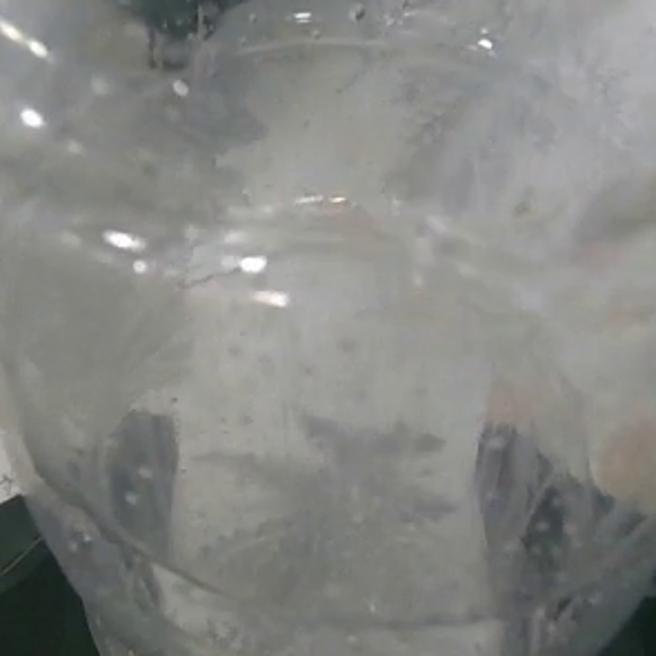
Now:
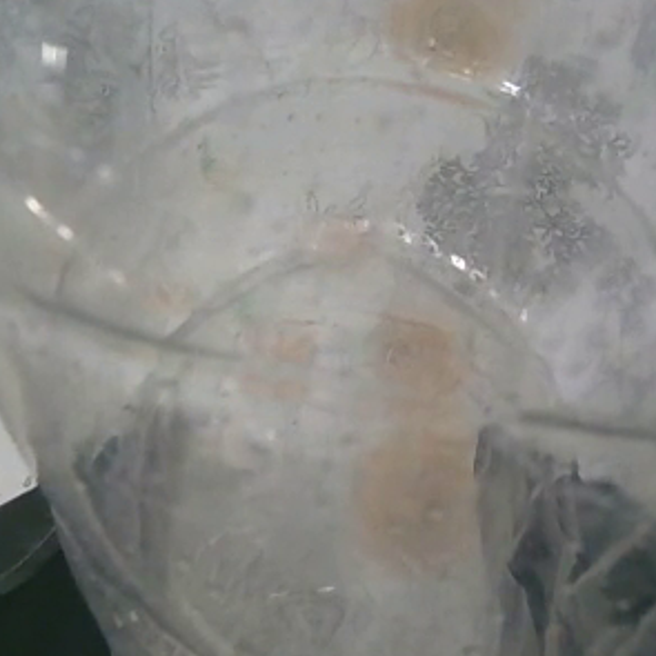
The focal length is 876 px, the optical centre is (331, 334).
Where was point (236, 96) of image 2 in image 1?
[575, 159]
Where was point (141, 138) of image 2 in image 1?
[474, 160]
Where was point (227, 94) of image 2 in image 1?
[568, 153]
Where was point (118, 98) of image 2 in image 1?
[468, 117]
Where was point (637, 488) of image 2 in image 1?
out of view
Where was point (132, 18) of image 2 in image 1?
[509, 52]
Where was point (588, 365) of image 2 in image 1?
out of view
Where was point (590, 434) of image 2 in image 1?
out of view
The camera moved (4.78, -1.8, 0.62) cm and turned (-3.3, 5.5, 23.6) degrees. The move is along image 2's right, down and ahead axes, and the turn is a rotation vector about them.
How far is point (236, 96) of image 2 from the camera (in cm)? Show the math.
Same point in image 1: (575, 159)
Lens distortion: small
With the camera's turn undone = (575, 159) rotated by (3.3, -5.5, -23.6) degrees = (392, 44)
Shift in x = 392 - 236 = 156 px
Pixels from centre = 392 - 331 = 61 px
Depth = (focal length * move right - pixels from centre * move ahead) / shift = (876 * 4.78 - 61 * 0.62) / 156 = (4187.28 - 37.82) / 156 = 4149.46 / 156 = 26.6 cm
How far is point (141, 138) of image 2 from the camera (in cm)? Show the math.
Same point in image 1: (474, 160)
Lens distortion: small
With the camera's turn undone = (474, 160) rotated by (3.3, -5.5, -23.6) degrees = (300, 83)
Shift in x = 300 - 141 = 159 px
Pixels from centre = 300 - 331 = -31 px
Depth = (focal length * move right - pixels from centre * move ahead) / shift = (876 * 4.78 - (-31) * 0.62) / 159 = (4187.28 - (-19.22)) / 159 = 4206.5 / 159 = 26.5 cm
